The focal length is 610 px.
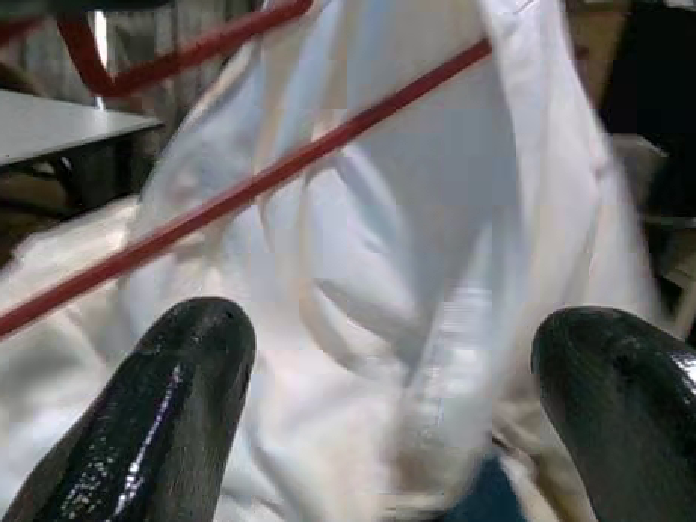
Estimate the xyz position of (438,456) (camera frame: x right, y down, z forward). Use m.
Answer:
(0.033, 0.072, 0.223)

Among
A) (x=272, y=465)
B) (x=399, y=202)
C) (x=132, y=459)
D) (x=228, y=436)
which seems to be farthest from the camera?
(x=399, y=202)

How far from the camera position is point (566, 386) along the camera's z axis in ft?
0.304

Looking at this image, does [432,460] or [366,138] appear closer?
[432,460]

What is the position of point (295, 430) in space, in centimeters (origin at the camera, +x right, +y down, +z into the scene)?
(-2.0, 6.4, 23.1)

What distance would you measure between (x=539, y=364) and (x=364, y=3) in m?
0.227

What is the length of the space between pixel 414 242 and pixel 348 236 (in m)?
0.031

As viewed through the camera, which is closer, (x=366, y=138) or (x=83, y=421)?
(x=83, y=421)

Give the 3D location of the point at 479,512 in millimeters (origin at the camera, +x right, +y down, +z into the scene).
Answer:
(52, 100, 242)

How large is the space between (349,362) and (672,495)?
0.688 ft

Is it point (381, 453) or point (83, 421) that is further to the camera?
point (381, 453)

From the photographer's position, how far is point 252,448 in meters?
0.224

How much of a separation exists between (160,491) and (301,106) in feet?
0.831

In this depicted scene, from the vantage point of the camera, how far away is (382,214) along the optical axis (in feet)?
0.939

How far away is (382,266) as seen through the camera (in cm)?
28.1

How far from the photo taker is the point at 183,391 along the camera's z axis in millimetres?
71

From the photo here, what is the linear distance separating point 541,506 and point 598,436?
188mm

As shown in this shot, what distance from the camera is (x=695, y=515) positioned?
2.49 inches

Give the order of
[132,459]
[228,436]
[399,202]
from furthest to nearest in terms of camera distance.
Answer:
1. [399,202]
2. [228,436]
3. [132,459]

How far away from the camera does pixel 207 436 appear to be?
7.7cm

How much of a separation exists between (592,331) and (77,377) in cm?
25.9

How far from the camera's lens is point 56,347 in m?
0.302

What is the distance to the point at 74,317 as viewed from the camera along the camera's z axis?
12.43 inches
